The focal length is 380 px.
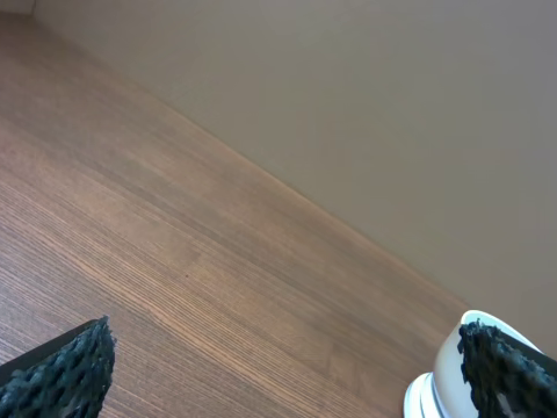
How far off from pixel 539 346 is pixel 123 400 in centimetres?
70.8

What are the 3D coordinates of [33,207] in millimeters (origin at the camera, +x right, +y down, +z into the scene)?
(-200, -1, 315)

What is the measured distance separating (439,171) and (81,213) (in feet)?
1.587

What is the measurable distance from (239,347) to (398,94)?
41.7 centimetres

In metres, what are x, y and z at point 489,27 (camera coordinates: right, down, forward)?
(0.281, -0.242, 0.485)

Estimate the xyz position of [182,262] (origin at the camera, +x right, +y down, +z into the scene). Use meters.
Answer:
(-0.088, 0.050, 0.354)

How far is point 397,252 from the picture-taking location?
63.3 cm

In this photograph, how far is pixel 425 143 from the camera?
55.8 cm

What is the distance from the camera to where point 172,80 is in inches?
23.71

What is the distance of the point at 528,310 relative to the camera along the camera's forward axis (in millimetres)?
623

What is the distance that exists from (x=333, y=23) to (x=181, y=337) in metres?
0.452

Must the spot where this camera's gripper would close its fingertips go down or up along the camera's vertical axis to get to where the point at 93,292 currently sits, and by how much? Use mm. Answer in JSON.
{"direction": "down", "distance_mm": 27}

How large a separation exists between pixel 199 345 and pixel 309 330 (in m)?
0.122

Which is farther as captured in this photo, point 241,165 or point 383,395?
point 241,165

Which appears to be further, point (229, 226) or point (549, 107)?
point (549, 107)

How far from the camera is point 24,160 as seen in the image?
352mm

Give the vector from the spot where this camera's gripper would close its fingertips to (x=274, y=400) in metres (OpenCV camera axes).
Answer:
(-0.007, 0.113, 0.194)

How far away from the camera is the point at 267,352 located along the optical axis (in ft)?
1.060

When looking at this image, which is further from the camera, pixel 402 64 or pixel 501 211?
pixel 501 211

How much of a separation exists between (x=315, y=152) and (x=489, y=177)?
0.269 m

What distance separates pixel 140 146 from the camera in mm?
478

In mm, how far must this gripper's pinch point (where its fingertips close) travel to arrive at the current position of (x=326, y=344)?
296

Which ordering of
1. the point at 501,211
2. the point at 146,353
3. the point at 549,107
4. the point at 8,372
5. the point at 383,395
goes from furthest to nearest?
the point at 501,211 → the point at 549,107 → the point at 383,395 → the point at 146,353 → the point at 8,372

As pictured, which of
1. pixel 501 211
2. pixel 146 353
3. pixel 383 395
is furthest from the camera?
pixel 501 211

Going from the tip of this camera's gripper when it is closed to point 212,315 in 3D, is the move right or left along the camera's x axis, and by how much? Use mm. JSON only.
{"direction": "left", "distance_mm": 60}

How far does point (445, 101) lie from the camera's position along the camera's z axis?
53.1 centimetres

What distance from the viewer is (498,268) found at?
607 millimetres
